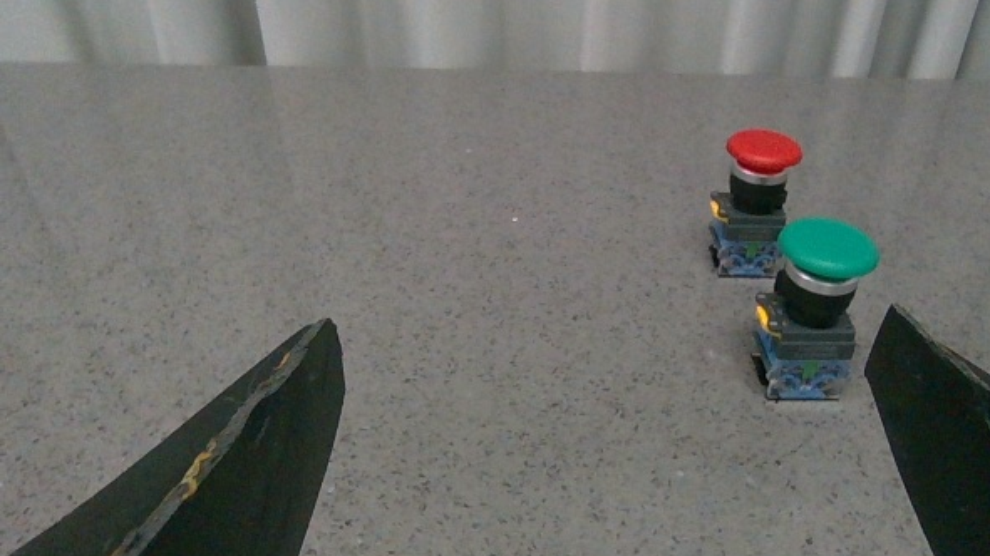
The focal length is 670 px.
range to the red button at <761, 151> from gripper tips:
261 millimeters
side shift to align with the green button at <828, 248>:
Right by 105 millimeters
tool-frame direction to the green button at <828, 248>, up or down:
Down
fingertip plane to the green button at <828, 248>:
136 millimeters
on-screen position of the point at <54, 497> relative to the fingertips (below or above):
Below
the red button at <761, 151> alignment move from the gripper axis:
Right by 104 millimeters and down by 83 millimeters
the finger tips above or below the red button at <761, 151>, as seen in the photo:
Below
